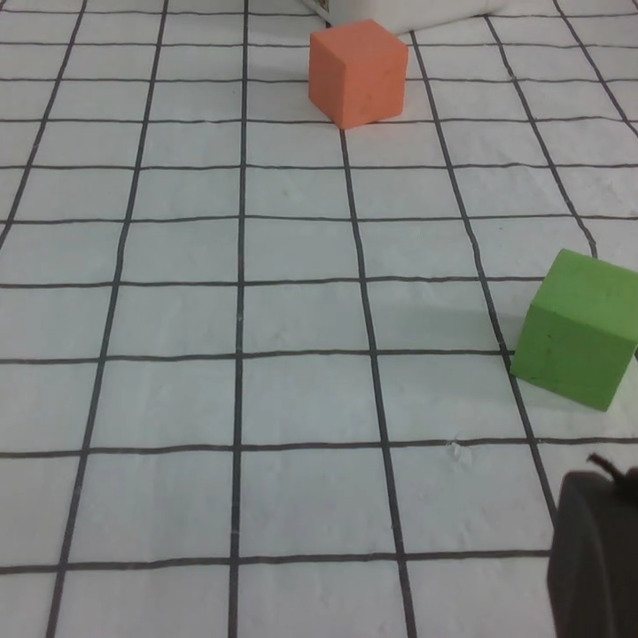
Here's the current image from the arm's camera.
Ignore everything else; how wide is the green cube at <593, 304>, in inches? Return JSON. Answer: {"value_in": 1.4}
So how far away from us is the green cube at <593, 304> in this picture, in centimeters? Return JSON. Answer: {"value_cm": 26.3}
